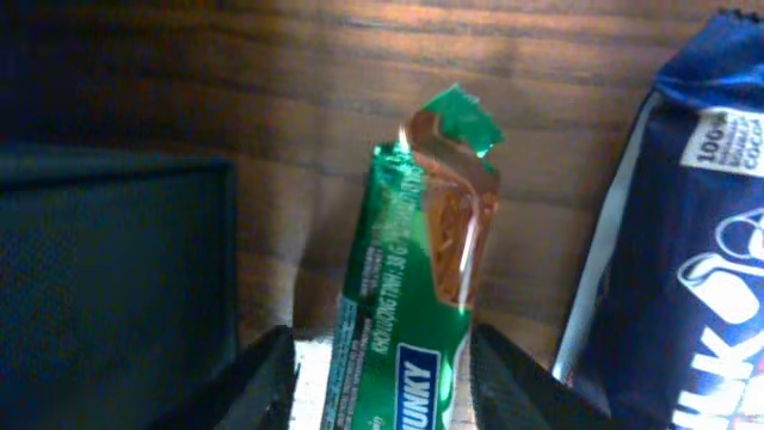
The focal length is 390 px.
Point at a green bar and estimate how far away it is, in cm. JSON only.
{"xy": [411, 263], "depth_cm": 6.5}
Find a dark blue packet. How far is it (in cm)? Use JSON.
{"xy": [681, 239], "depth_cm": 6.7}
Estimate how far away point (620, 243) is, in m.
0.080
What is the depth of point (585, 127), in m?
0.086
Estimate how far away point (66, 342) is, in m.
0.054
